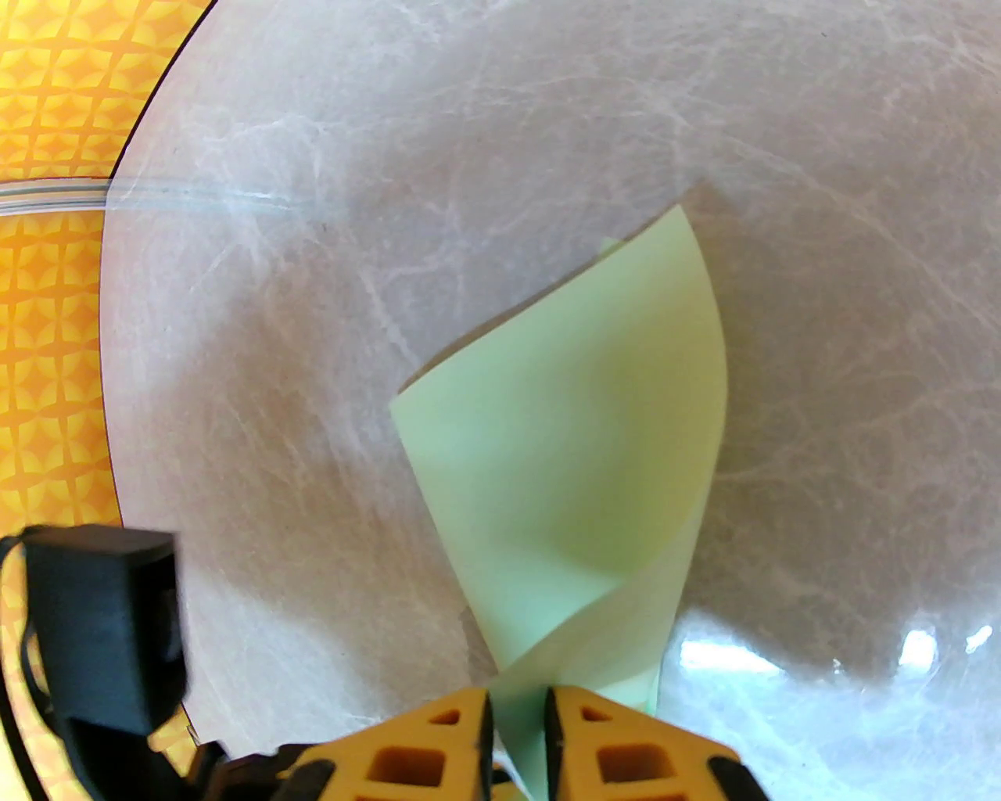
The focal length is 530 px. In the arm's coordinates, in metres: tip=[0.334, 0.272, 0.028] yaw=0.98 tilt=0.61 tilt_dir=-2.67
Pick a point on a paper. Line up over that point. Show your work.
Paper: at (561, 443)
Spot straight below the gripper: (534, 681)
Gap right in the image: about -0.011 m (as if seen from straight overhead; perspective puts the point's pixel right of the landing spot)
Gap up in the image: about 0.041 m
Image right, in the arm's axes = (cos(yaw), sin(yaw)) = (cos(0.98), sin(0.98)) = (0.557, 0.830)
Image up, in the arm's axes = (-sin(yaw), cos(yaw)) = (-0.830, 0.557)
Move = gap right * image right + gap up * image up = -0.011 * (0.557, 0.830) + 0.041 * (-0.830, 0.557) = (-0.040, 0.014) m
Goal = tip + move = (0.334, 0.272) + (-0.040, 0.014) = (0.294, 0.286) m
Length of the move = sqrt((-0.040)^2 + 0.014^2) = 0.042 m
Lined up to begin with (within 0.02 m)? 0.042 >= 0.02, so no
